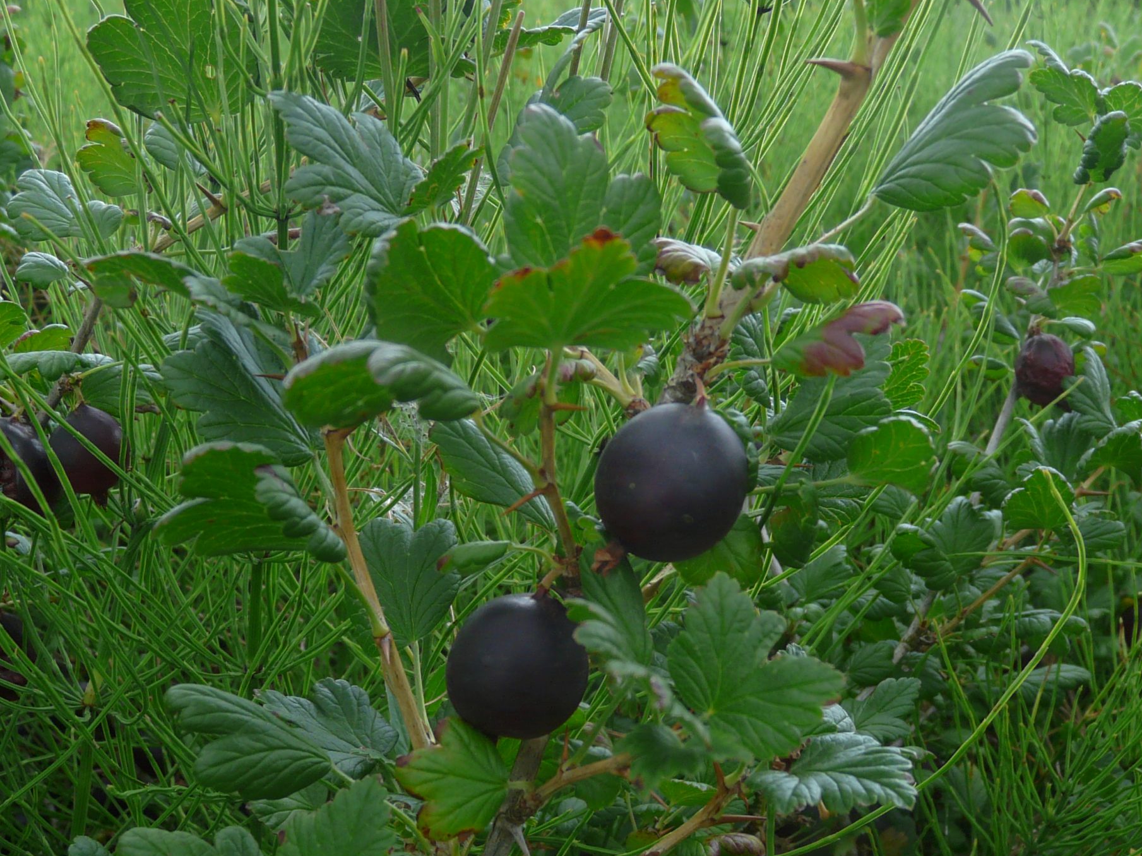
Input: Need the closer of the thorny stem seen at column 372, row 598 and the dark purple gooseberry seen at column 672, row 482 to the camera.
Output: the dark purple gooseberry
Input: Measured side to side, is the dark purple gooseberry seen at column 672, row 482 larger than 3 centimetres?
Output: no
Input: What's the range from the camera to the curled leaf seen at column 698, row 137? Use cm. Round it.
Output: 15 centimetres
